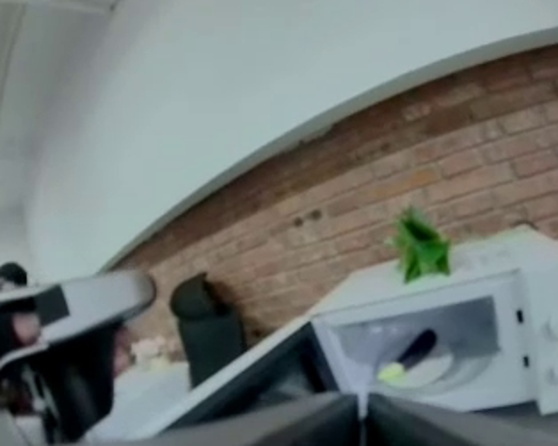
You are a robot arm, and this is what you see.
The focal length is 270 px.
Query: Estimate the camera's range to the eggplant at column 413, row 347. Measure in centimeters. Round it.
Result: 46 centimeters
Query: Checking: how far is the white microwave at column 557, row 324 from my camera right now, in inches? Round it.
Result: 8 inches
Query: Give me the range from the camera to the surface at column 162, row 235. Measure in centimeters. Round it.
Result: 135 centimeters
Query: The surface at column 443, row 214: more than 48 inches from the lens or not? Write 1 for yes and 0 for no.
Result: 0
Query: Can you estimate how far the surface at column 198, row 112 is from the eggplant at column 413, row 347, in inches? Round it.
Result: 37 inches
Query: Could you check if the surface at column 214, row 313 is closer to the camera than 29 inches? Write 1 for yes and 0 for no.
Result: 0
